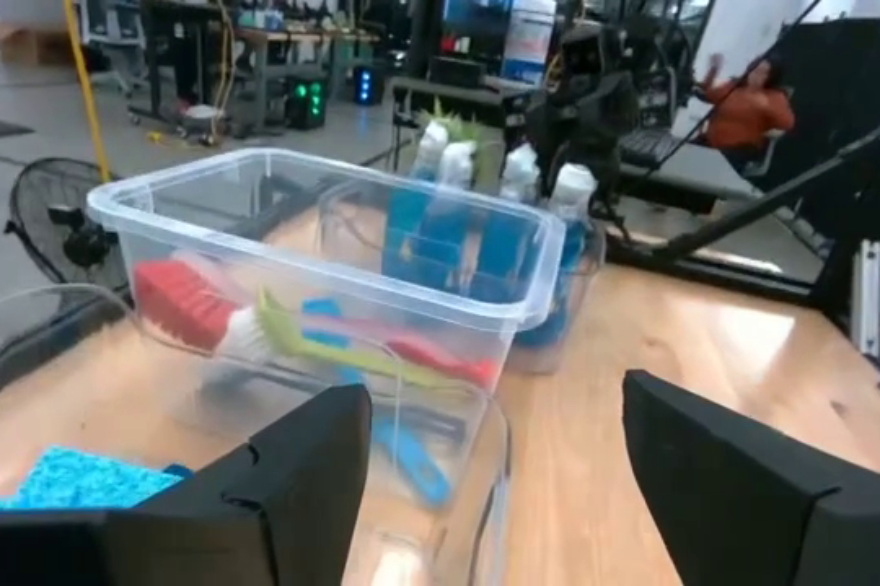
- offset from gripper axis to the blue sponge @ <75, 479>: 6 in to the left / 4 in down
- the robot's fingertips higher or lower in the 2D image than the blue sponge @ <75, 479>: higher
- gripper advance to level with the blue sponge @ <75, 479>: 3 in
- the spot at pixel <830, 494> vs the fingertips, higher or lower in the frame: lower
